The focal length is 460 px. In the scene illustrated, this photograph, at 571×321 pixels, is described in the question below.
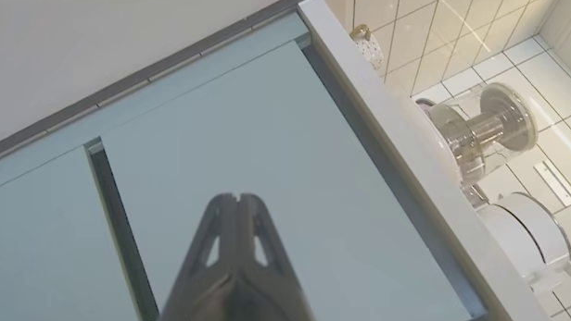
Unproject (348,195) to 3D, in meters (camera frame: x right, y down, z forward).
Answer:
(0.086, 0.048, 0.649)

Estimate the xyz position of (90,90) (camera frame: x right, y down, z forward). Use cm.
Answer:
(-32.8, -11.9, 74.4)

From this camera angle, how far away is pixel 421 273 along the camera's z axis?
1.957 ft

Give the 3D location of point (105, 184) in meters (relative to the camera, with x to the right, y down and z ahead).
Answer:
(-0.295, 0.039, 0.728)

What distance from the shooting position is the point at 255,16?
769 millimetres

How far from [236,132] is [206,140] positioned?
5.1cm

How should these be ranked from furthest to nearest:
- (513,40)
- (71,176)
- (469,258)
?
(513,40) → (71,176) → (469,258)

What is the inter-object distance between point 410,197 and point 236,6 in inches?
15.75

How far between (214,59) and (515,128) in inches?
20.36

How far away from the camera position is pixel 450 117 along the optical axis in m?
0.778

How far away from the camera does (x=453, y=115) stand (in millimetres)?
781

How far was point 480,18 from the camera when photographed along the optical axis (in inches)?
42.59

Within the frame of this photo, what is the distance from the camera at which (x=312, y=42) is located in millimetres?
754

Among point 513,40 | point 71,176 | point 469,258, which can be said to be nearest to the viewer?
point 469,258

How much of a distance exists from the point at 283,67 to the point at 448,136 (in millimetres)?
290

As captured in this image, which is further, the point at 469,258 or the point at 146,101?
the point at 146,101

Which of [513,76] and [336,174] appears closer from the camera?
[336,174]

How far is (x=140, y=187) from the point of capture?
2.318 feet

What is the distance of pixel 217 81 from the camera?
761 mm

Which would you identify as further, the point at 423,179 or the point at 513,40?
the point at 513,40

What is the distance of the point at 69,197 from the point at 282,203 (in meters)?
0.349

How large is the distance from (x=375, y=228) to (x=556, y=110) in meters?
0.831

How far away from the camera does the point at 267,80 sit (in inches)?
29.32
